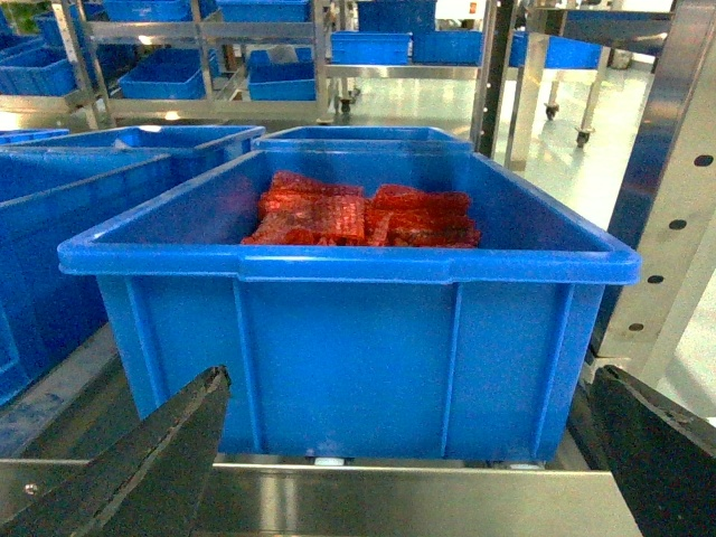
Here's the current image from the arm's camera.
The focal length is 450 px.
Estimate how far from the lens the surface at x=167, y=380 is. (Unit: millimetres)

Around 313 mm.

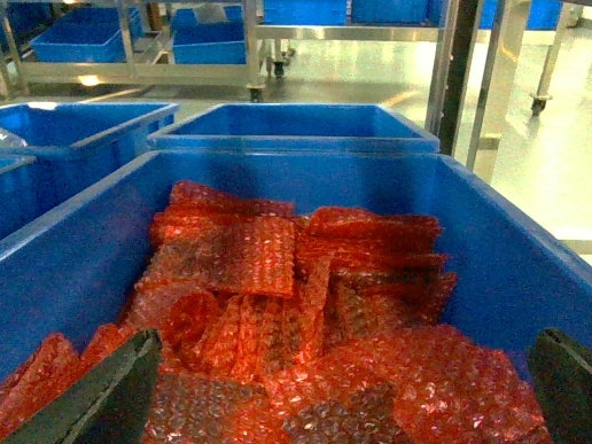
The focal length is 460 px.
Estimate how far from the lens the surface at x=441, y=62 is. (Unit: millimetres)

Around 771 mm.

